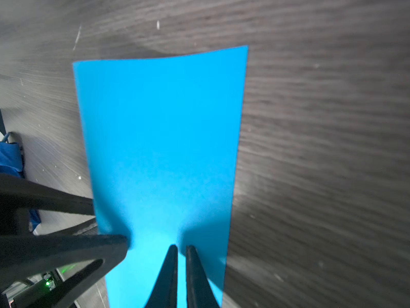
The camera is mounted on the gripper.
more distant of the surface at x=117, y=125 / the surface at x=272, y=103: the surface at x=117, y=125
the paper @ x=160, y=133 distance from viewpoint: 8.1 cm
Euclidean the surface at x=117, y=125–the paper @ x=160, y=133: 2.9 cm
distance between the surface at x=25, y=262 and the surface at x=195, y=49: 10.7 cm
